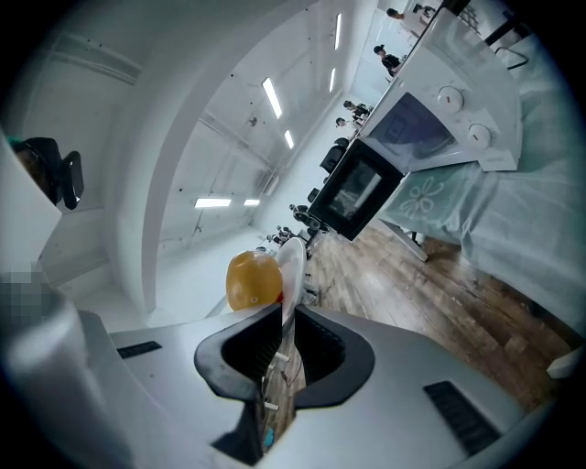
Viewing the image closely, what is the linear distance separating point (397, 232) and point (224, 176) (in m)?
3.768

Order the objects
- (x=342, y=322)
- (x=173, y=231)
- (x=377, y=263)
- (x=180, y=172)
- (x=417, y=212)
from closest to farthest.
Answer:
1. (x=342, y=322)
2. (x=417, y=212)
3. (x=377, y=263)
4. (x=180, y=172)
5. (x=173, y=231)

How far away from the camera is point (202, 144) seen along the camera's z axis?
81.04 inches

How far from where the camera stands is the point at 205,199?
2536mm

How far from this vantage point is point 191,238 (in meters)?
3.131

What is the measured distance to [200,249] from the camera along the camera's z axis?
321.0 cm

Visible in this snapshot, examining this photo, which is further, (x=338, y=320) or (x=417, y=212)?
(x=417, y=212)

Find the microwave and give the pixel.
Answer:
(403, 127)

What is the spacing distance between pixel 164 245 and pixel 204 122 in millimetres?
2598

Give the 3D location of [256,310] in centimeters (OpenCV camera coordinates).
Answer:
(-2.4, 5.1, 8.7)

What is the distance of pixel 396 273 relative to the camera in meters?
1.057

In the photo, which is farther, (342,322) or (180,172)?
(180,172)

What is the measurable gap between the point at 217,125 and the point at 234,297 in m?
3.258

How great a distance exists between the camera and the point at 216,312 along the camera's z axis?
2.184 meters

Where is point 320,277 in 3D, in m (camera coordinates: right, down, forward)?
(0.573, 0.796, 2.681)

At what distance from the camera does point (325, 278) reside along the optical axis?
2439mm

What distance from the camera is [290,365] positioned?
155.3cm

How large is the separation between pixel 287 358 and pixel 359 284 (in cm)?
154.4
